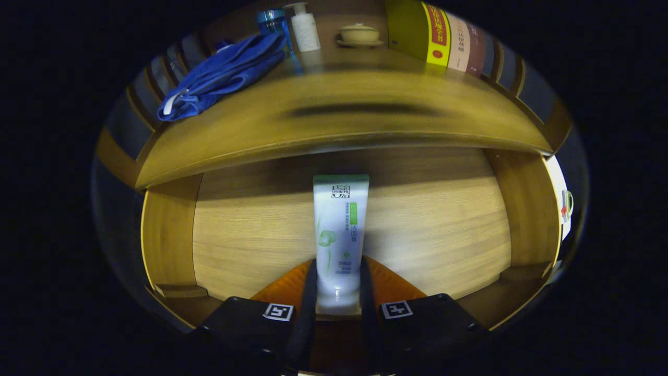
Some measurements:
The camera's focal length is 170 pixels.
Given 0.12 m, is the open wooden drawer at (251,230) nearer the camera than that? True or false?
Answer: False
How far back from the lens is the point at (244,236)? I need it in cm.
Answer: Maybe 18.4 cm.
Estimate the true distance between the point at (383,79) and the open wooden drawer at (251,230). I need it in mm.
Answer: My estimate is 241 mm.
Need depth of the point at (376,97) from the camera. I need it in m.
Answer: Depth: 0.110 m.
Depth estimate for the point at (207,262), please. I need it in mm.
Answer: Its depth is about 174 mm.
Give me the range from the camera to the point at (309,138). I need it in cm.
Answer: Roughly 9.8 cm.
